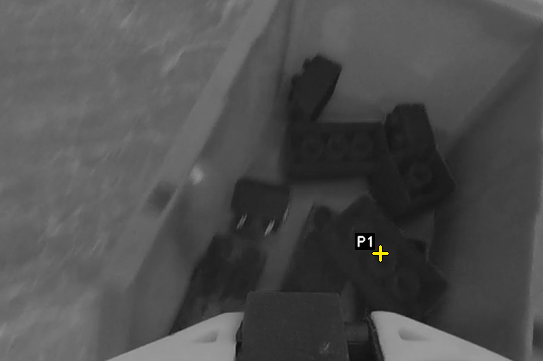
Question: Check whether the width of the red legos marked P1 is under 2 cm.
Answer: No.

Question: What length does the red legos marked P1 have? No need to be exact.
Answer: The longest side of the red legos marked P1 is approximately 7 cm.

